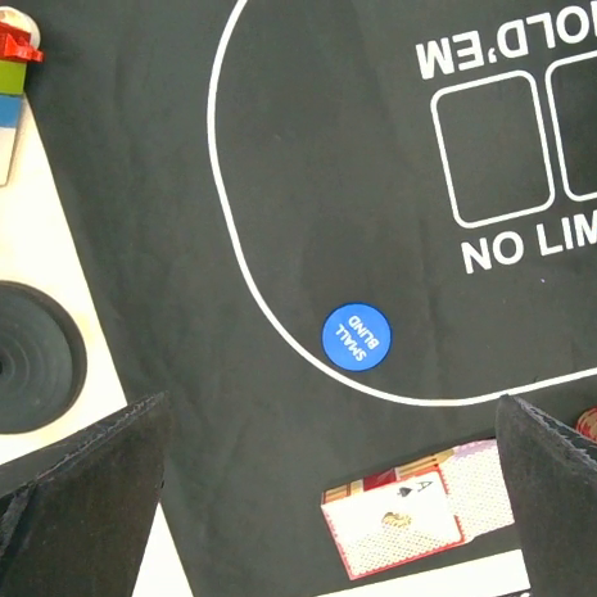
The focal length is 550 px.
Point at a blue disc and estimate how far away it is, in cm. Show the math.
Position in the image: (356, 337)
Opposite edges: (322, 337), (390, 337)
Size in the image = 390 - 322 = 68 px
Actual size ≈ 4.8 cm
Depth = focal length * actual size / size in the image = 550 * 4.8 / 68 = 38.8 cm
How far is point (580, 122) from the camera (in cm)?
37.4
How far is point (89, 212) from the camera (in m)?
0.377
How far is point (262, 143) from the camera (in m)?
0.371
